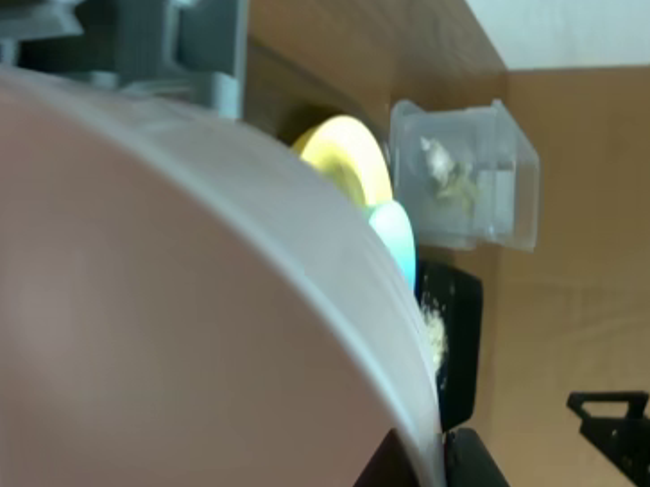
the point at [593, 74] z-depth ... 101.3 cm
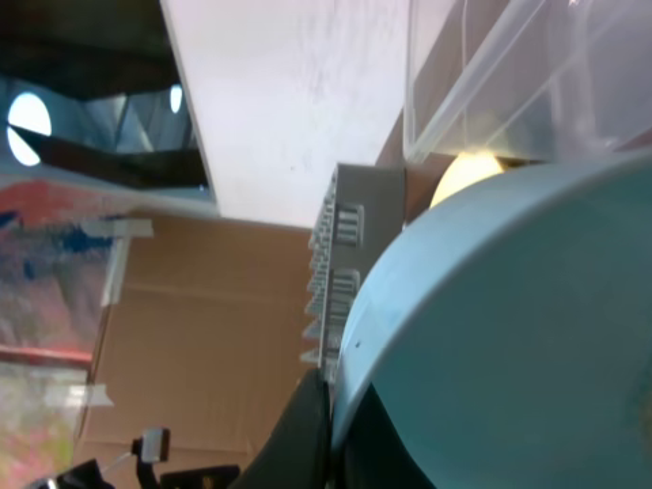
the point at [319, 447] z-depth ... 6.8 cm
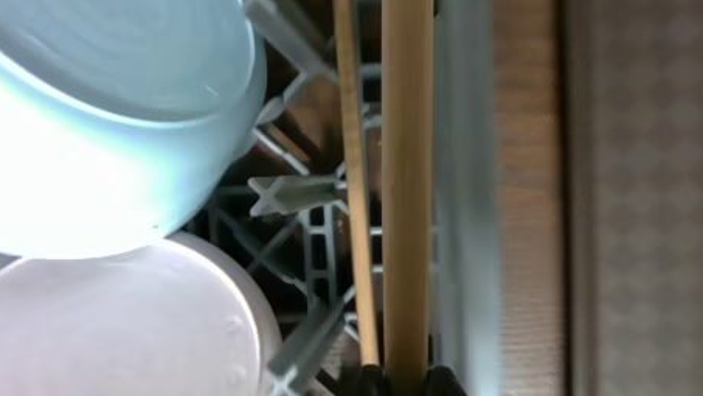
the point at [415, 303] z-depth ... 8.4 cm
